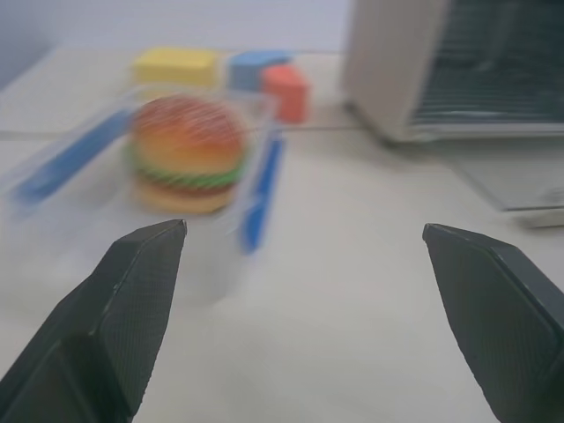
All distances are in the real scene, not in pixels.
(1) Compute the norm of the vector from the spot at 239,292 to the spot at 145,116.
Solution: 14 cm
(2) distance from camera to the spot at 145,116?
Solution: 24 cm
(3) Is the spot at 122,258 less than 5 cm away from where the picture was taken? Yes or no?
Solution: no
